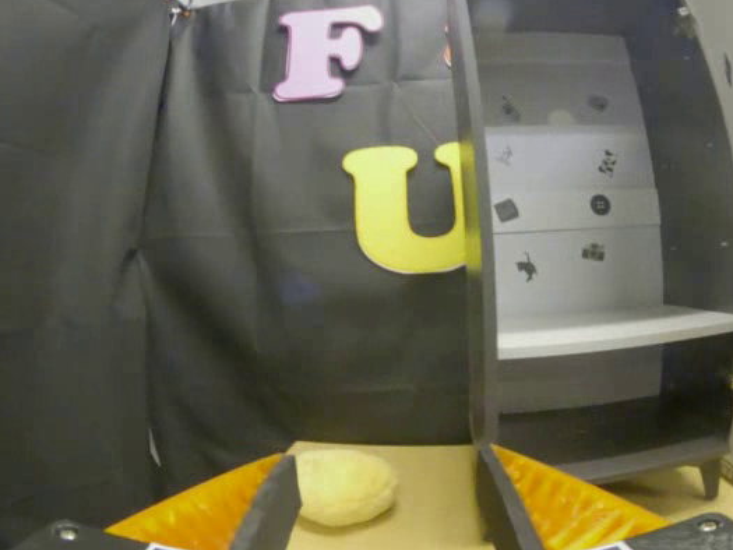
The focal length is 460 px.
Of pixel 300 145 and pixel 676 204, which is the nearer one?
pixel 676 204

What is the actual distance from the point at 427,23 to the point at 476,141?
0.877 m

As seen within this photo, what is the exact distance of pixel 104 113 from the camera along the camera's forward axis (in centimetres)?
94.6

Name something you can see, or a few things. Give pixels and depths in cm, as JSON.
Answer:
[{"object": "yellow cushion", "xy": [344, 486], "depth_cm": 62.9}, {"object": "tall dark cabinet", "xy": [559, 200], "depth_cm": 79.5}]

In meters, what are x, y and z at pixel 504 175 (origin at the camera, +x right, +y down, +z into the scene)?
(0.274, -0.221, 0.818)

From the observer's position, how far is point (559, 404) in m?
0.766

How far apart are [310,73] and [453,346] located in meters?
0.906

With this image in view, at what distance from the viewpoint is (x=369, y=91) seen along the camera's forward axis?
1.072m

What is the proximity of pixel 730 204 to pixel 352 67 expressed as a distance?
3.297ft

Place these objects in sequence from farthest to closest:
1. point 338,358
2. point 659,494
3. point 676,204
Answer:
point 338,358 > point 676,204 > point 659,494

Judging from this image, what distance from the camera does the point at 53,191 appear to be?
0.808 meters

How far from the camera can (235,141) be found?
1.084 m

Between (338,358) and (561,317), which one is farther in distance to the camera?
(338,358)

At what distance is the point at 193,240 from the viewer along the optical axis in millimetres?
1061

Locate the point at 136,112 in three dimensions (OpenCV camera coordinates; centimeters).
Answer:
(-67.5, -51.1, 106.5)

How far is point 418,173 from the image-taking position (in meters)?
1.002

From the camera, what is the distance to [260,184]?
1059 mm

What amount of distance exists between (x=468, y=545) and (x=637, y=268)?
2.170 ft
